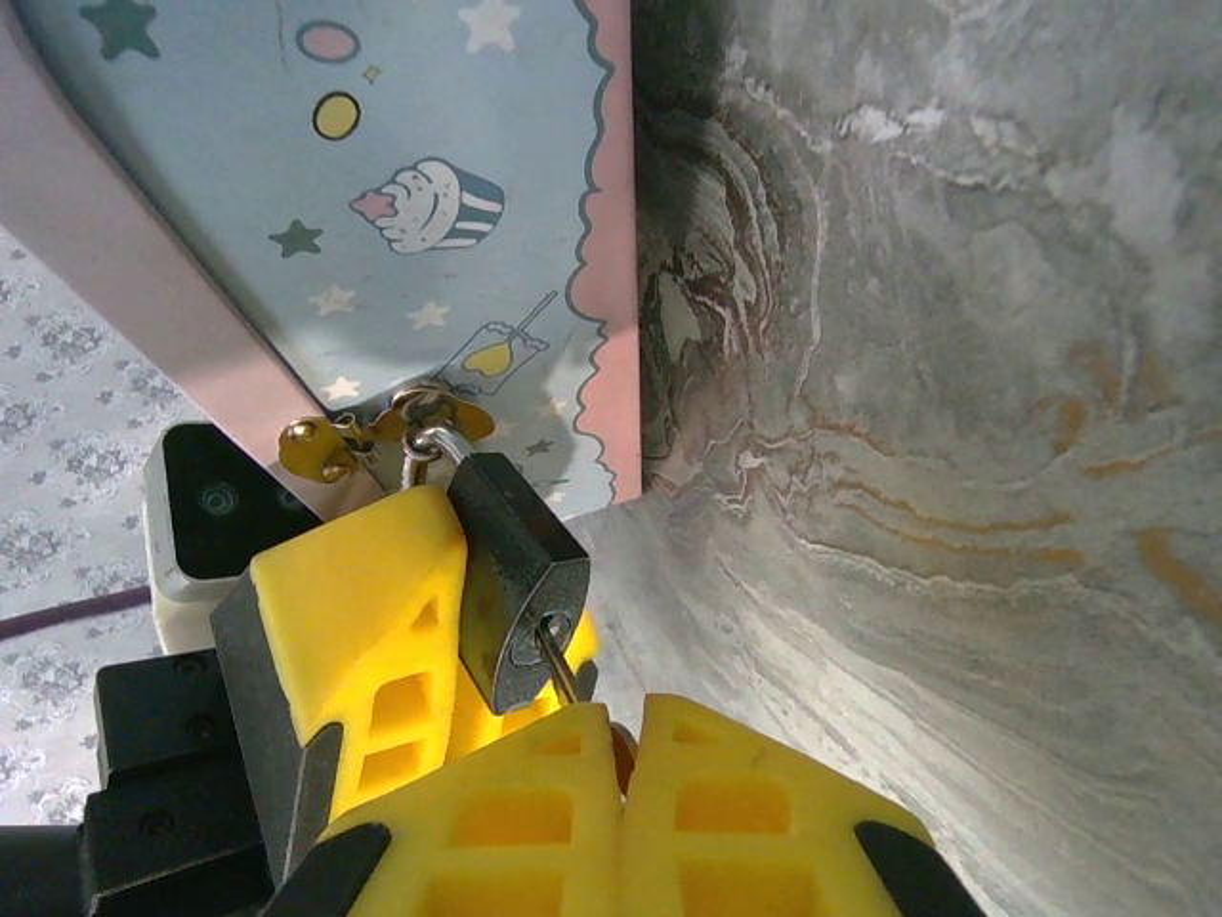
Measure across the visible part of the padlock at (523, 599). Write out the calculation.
Physical span: about 4.2 cm
Edges: (513, 464), (532, 702)
Apparent span = sqrt((532 - 513)^2 + (702 - 464)^2) = 239 px
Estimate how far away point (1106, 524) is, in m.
0.062
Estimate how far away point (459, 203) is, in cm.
10.6
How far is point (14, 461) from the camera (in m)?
0.647
